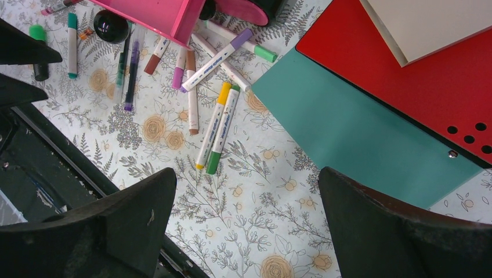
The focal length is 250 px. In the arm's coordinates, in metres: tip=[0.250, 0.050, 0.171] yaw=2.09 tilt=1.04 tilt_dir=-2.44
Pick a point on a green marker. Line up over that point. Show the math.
Green marker: at (226, 120)
Where the gripper would land: (290, 174)
Error right in the picture ≈ -0.079 m
Error up in the picture ≈ 0.073 m
Picture right, in the arm's axes = (cos(yaw), sin(yaw)) = (cos(2.09), sin(2.09)) = (-0.496, 0.868)
Picture up, in the arm's axes = (-sin(yaw), cos(yaw)) = (-0.868, -0.496)
Move = error right × picture right + error up × picture up = -0.079 × (-0.496, 0.868) + 0.073 × (-0.868, -0.496) = (-0.024, -0.105) m
New position = tip + move = (0.250, 0.050) + (-0.024, -0.105) = (0.226, -0.055) m
Distance to move = √((-0.024)² + (-0.105)²) = 0.108 m
Lined up before the move (within 0.02 m)? 0.108 ≥ 0.02, so no
